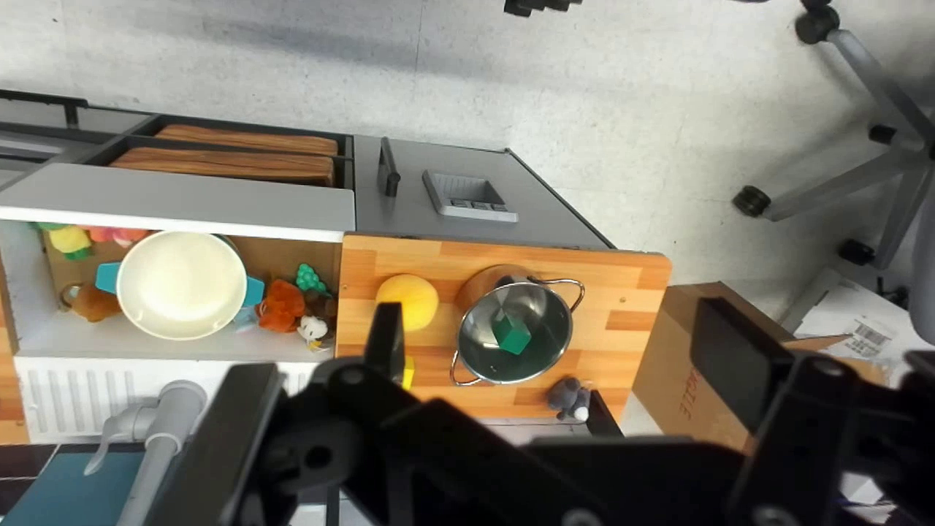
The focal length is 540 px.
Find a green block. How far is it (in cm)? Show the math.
Pixel: (511, 333)
Opposite edges: (491, 325), (528, 343)
Size in pixels = sqrt((528 - 491)**2 + (343 - 325)**2) = 41 px
Physical size ~ 4.9 cm
Depth = focal length * physical size / size in pixels = 540 * 4.9 / 41 = 64.5 cm
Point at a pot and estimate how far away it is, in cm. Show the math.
Pixel: (505, 293)
Opposite edges: (513, 383), (522, 266)
Size in pixels = sqrt((522 - 513)**2 + (383 - 266)**2) = 117 px
Physical size ~ 13.3 cm
Depth = focal length * physical size / size in pixels = 540 * 13.3 / 117 = 61.4 cm
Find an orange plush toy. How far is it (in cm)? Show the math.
Pixel: (280, 311)
Opposite edges: (270, 329), (292, 285)
Size in pixels = sqrt((292 - 270)**2 + (329 - 285)**2) = 49 px
Physical size ~ 5.8 cm
Depth = focal length * physical size / size in pixels = 540 * 5.8 / 49 = 63.9 cm
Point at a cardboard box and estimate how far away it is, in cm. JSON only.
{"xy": [673, 391], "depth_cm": 122.2}
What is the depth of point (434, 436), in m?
0.09
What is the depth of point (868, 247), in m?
1.40
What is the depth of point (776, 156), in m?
1.27
